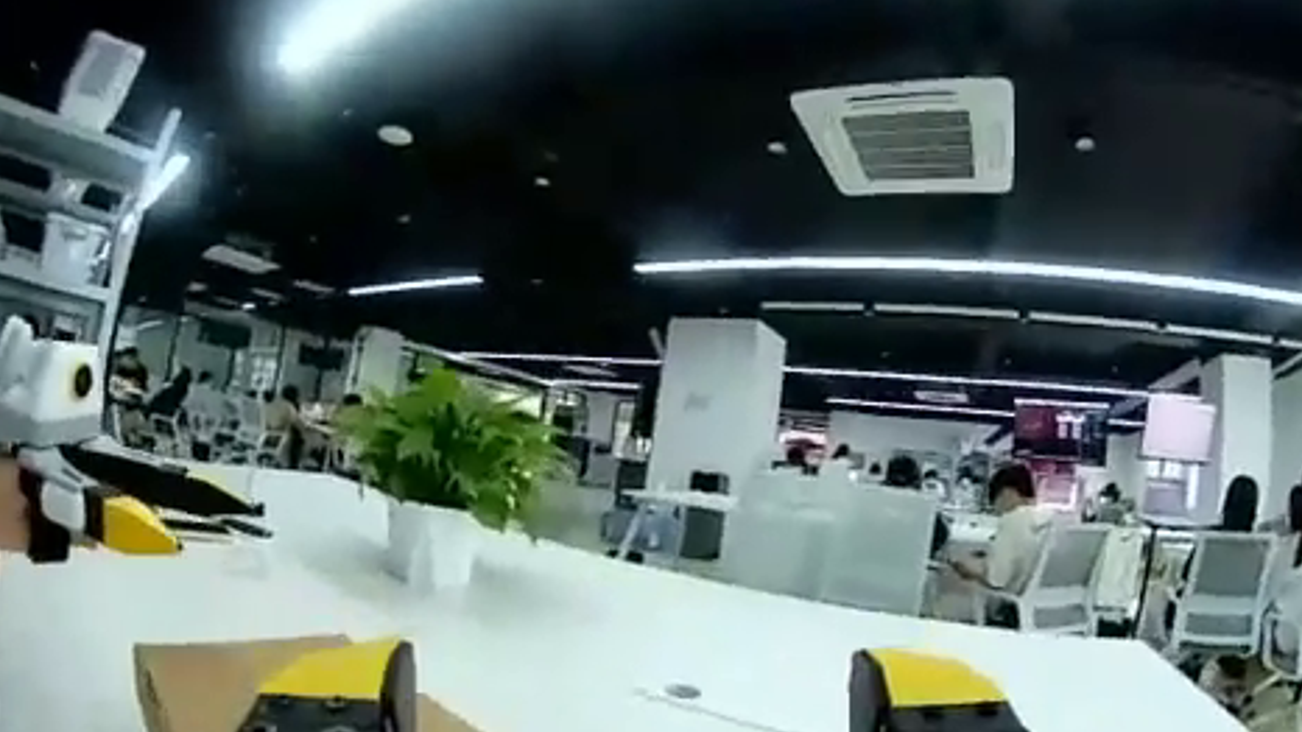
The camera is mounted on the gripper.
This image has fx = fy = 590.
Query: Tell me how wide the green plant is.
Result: I'd estimate 193 millimeters.
